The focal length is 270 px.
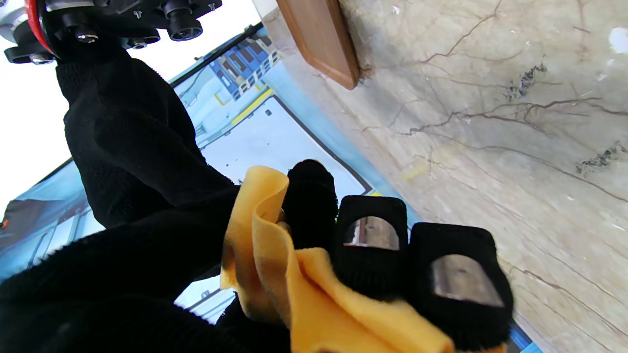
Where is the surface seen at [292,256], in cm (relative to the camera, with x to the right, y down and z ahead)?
(-0.4, 1.9, 7.1)

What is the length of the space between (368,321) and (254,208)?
0.044 meters

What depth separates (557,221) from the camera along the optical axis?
188 mm

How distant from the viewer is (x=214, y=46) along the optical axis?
101.0 centimetres

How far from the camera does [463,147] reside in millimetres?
240

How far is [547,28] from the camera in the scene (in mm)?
123

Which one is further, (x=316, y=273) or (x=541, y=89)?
(x=541, y=89)

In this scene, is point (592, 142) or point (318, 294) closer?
point (318, 294)

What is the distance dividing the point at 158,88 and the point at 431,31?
18.9 centimetres

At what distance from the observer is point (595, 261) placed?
0.176 m

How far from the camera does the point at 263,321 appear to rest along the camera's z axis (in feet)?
0.270

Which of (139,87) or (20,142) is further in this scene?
(20,142)

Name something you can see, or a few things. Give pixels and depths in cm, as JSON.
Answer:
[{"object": "yellow cloth", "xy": [274, 274], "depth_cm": 7.5}]

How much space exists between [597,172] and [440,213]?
9.91 inches

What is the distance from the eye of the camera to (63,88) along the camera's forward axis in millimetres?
145

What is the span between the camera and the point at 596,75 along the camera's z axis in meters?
0.116

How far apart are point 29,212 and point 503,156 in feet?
4.582

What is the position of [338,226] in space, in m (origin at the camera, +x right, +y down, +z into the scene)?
(0.009, 0.012, 0.080)
